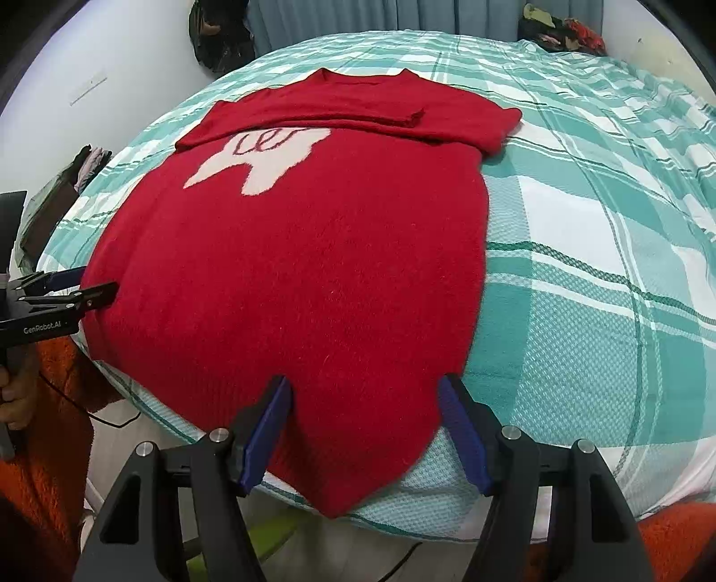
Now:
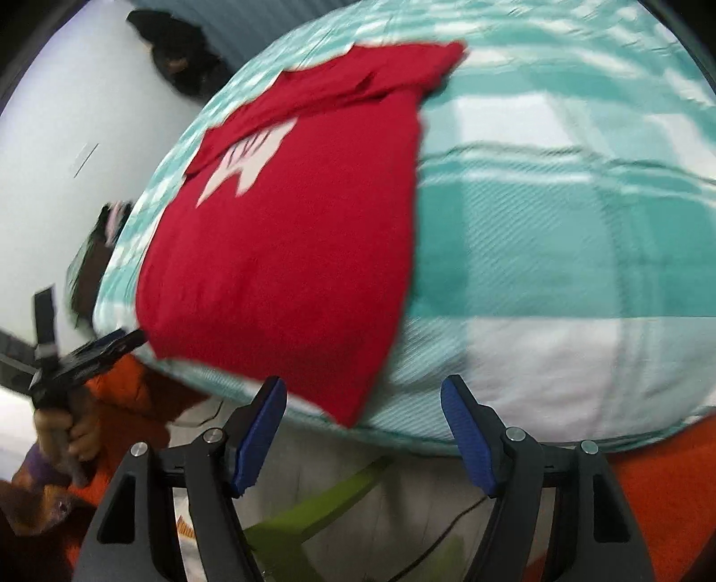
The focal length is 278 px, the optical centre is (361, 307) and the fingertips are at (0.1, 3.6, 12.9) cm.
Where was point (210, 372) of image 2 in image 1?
[157, 402]
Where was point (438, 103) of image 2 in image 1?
[500, 173]
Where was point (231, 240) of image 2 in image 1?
[224, 251]
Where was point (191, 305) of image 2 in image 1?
[152, 321]
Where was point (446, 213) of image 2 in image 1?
[511, 323]
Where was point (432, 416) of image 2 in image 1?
[431, 515]
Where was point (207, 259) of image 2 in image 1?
[187, 265]
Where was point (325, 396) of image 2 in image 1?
[311, 482]
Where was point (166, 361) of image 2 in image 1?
[102, 364]
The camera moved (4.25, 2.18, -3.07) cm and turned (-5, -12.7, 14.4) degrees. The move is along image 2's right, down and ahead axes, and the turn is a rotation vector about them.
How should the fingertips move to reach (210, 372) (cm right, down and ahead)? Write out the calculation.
Match in image 1: (157, 402)
Lens distortion: too large to triangulate
Depth ≈ 20.4 cm
Right of the camera ≈ -12.7 cm
Down from the camera ≈ 5.5 cm
From the fingertips = (right, down, depth) − fingertips = (-12.7, 5.5, 20.4) − (0.1, 3.6, 12.9) = (-12.8, 1.9, 7.5) cm
Would closing now pinch that exact spot? no
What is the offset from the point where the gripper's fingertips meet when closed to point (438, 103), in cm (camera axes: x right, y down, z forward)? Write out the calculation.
Match in image 1: (500, 173)
Lens distortion: large, but it has little effect on this depth
With the camera's turn undone = (500, 173) rotated by (5, 12.7, -14.4) degrees = (547, 74)
Shift in x = 547 − 438 = 109 px
Pixels from centre = 547 − 361 = 186 px
Depth = (focal length × move right − pixels from centre × move ahead) / shift = (278 × 4.25 − 186 × (-3.07)) / 109 = (1181.5 − (-571.02)) / 109 = 1752.52 / 109 = 16.1 cm
Right of the camera ≈ 5.8 cm
Down from the camera ≈ -15.3 cm
From the fingertips = (right, down, depth) − fingertips = (5.8, -15.3, 16.1) − (0.1, 3.6, 12.9) = (5.7, -18.9, 3.2) cm
Would closing now pinch that exact spot? no
